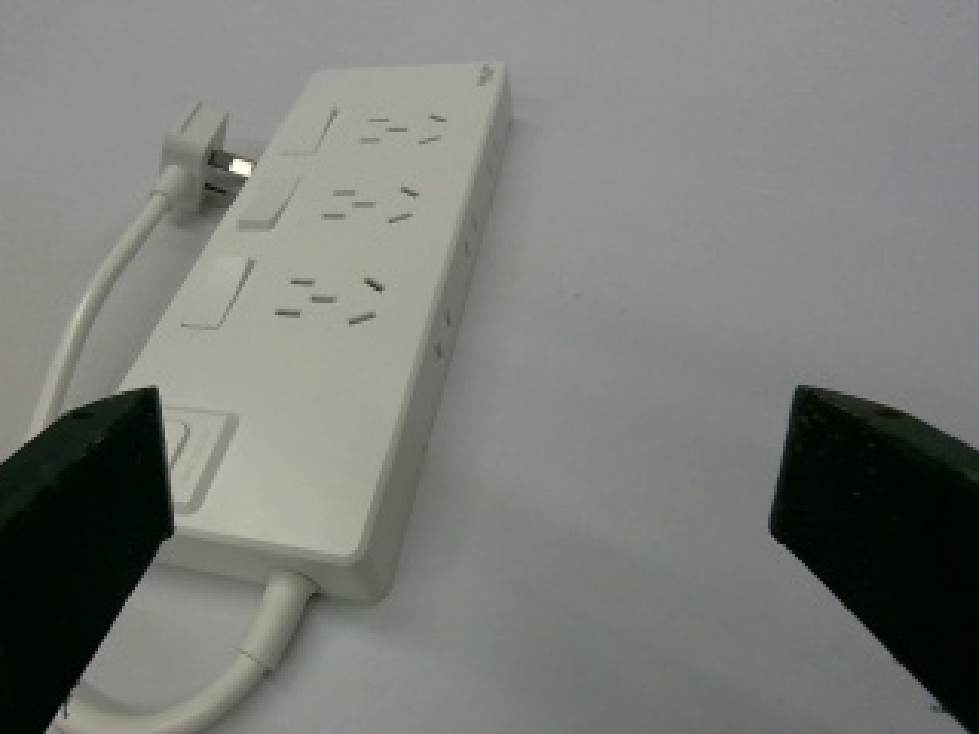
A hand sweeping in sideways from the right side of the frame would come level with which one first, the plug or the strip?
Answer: The strip.
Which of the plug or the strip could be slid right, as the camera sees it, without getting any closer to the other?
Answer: The strip.
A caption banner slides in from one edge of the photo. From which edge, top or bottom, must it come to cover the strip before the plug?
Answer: Bottom.
